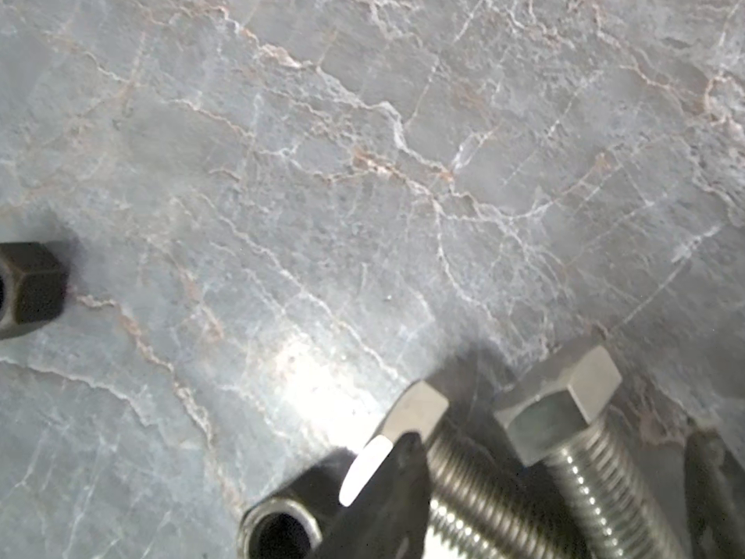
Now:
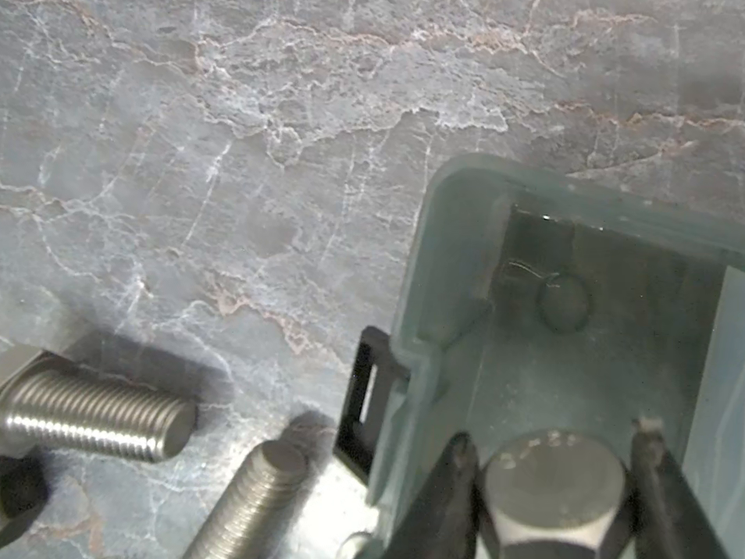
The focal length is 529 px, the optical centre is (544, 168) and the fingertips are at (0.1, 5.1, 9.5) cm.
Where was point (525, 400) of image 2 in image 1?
out of view
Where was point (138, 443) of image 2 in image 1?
out of view
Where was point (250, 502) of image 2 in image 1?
out of view
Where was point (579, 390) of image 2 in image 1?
out of view
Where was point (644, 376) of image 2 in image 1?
out of view
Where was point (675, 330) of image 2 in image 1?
out of view
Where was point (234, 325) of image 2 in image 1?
[654, 461]
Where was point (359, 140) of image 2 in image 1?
out of view
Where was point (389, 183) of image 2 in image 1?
out of view
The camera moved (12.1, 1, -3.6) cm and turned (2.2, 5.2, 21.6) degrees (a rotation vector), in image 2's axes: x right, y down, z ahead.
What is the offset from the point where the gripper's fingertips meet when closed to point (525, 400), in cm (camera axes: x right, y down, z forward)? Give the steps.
Match in image 1: out of view, so can't triangulate
Depth by eye ~ 13.6 cm
Right of the camera ~ -0.5 cm
Down from the camera ~ 5.6 cm
Offset = (right, down, depth) - fingertips = (-0.5, 5.6, 13.6) - (0.1, 5.1, 9.5) = (-0.6, 0.5, 4.1) cm
Between the fingers? no
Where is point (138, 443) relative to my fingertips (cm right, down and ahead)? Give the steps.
Match in image 1: out of view, so can't triangulate
Depth by eye ~ 13.8 cm
Right of the camera ~ -10.6 cm
Down from the camera ~ 6.7 cm
Offset = (right, down, depth) - fingertips = (-10.6, 6.7, 13.8) - (0.1, 5.1, 9.5) = (-10.7, 1.6, 4.3) cm
Between the fingers? no
